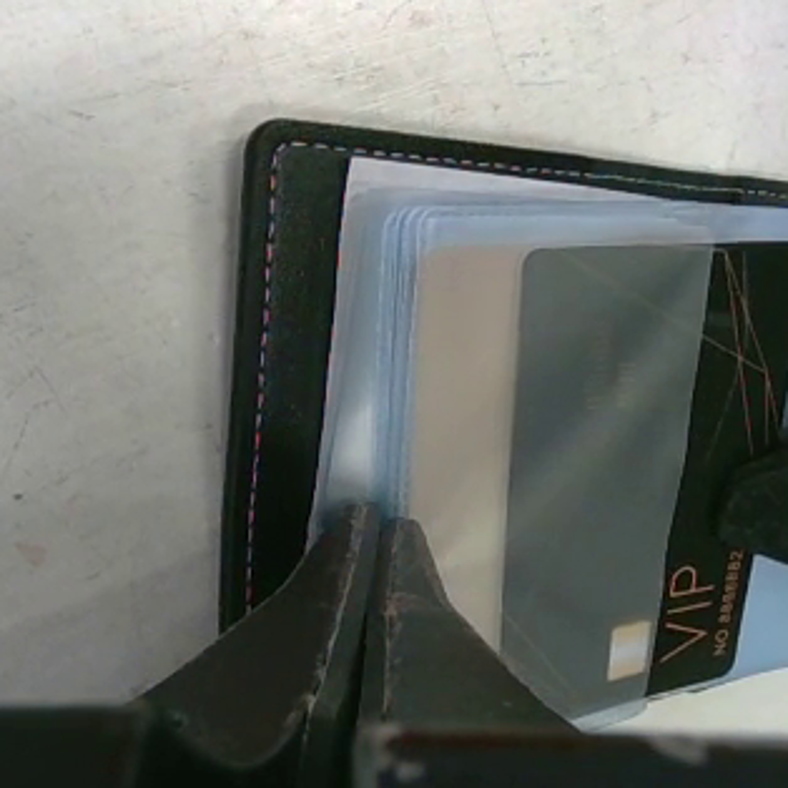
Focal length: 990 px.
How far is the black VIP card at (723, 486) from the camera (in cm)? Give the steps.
Actual size ≈ 8.5 cm
Edge pixels: (691, 685), (763, 244)
Size in the image = √((763 − 691)² + (685 − 244)²) = 447 px
Distance = focal length × actual size / size in the image = 990 × 8.5 / 447 = 18.8 cm
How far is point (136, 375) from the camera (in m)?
0.133
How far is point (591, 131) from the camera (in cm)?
16.8
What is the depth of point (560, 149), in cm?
16.5
